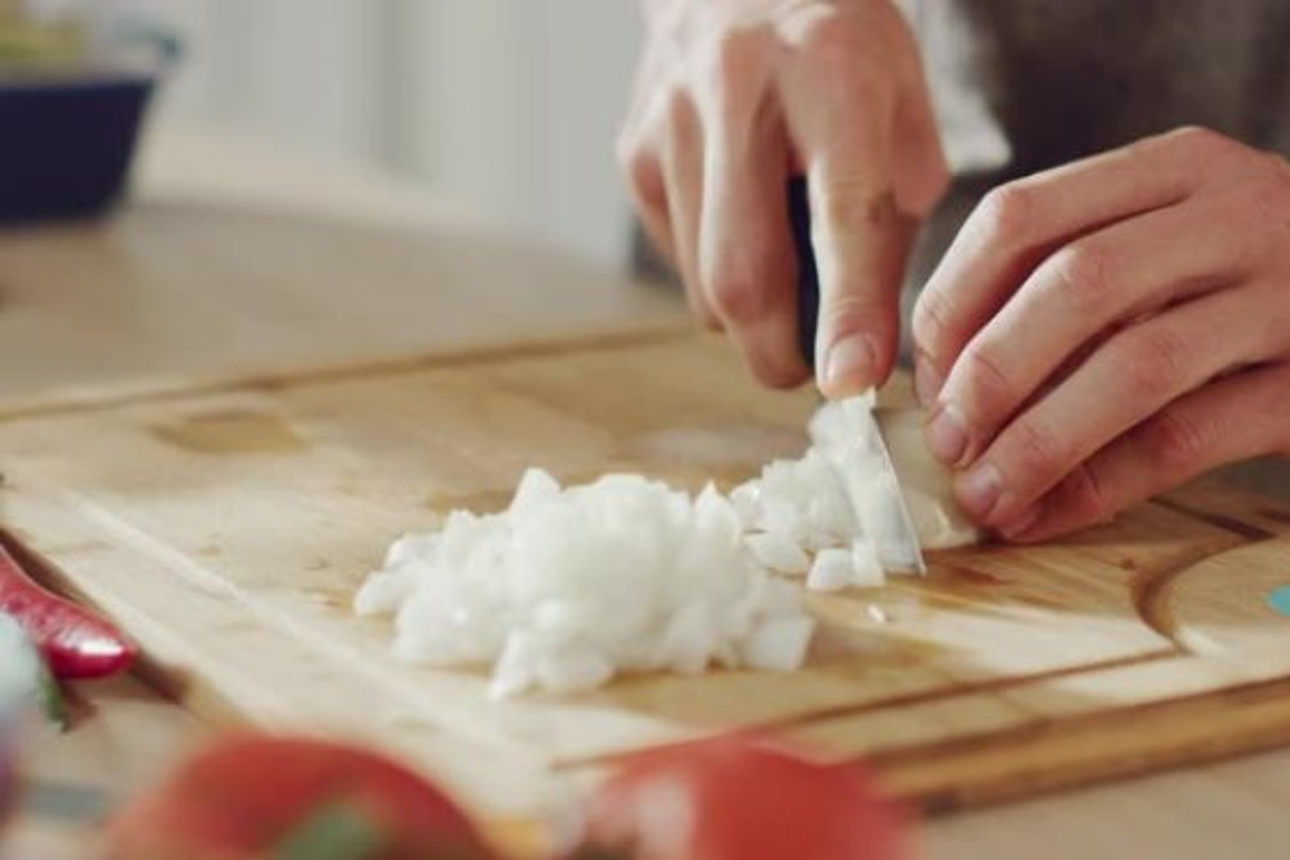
### Find the distance between the knife and the camera. I need it in mm. Digits only.
913

### If I'm looking through this camera, how far away is the knife handle, in mm? Digits only.
1051

